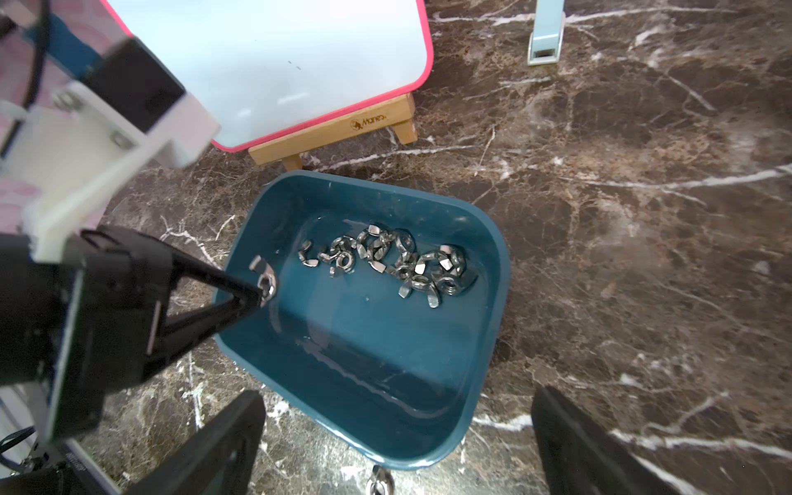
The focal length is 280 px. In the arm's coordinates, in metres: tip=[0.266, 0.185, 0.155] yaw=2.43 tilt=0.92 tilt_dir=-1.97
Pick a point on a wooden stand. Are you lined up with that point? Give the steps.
Wooden stand: at (394, 112)
Spot straight below the gripper: (461, 388)
Gap right in the image ≈ -0.033 m
Gap up in the image ≈ 0.219 m
Image right, in the arm's axes = (cos(yaw), sin(yaw)) = (cos(2.43), sin(2.43)) = (-0.757, 0.653)
Image up, in the arm's axes = (-sin(yaw), cos(yaw)) = (-0.653, -0.757)
Move = gap right × image right + gap up × image up = -0.033 × (-0.757, 0.653) + 0.219 × (-0.653, -0.757) = (-0.118, -0.187) m
Target = tip + move = (0.266, 0.185) + (-0.118, -0.187) = (0.148, -0.002) m
Distance to move = √((-0.118)² + (-0.187)²) = 0.221 m
Lined up (within 0.02 m)? 0.221 ≥ 0.02, so no
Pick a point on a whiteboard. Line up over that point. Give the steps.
Whiteboard: at (281, 66)
Spot straight below the gripper: (461, 388)
Gap right in the image ≈ -0.130 m
Gap up in the image ≈ 0.263 m
Image right, in the arm's axes = (cos(yaw), sin(yaw)) = (cos(2.43), sin(2.43)) = (-0.757, 0.653)
Image up, in the arm's axes = (-sin(yaw), cos(yaw)) = (-0.653, -0.757)
Move = gap right × image right + gap up × image up = -0.130 × (-0.757, 0.653) + 0.263 × (-0.653, -0.757) = (-0.073, -0.284) m
Target = tip + move = (0.266, 0.185) + (-0.073, -0.284) = (0.193, -0.099) m
Distance to move = √((-0.073)² + (-0.284)²) = 0.293 m
Lined up before moving (within 0.02 m)? 0.293 ≥ 0.02, so no
